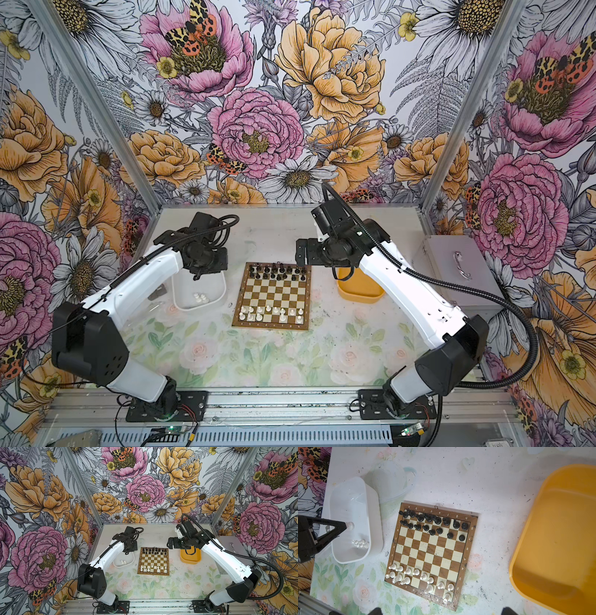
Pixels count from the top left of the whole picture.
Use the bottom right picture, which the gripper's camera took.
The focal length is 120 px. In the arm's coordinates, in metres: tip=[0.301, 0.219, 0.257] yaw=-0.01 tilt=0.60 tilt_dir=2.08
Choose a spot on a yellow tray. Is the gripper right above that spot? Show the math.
Yellow tray: pixel (572, 542)
Where the gripper would land: (469, 568)
Error right in the image ≈ 0.217 m
Error up in the image ≈ 0.061 m
Image right, in the arm's axes = (cos(yaw), sin(yaw)) = (cos(-0.01), sin(-0.01)) = (1.000, -0.010)
Image up, in the arm's axes = (-sin(yaw), cos(yaw)) = (0.010, 1.000)
Move = error right × image right + error up × image up = 0.217 × (1.000, -0.010) + 0.061 × (0.010, 1.000) = (0.218, 0.059) m
Target = tip + move = (0.301, 0.219) + (0.218, 0.059) = (0.519, 0.278) m
Length of the move = √(0.218² + 0.059²) = 0.226 m
Lined up (within 0.02 m)? 0.226 ≥ 0.02, so no
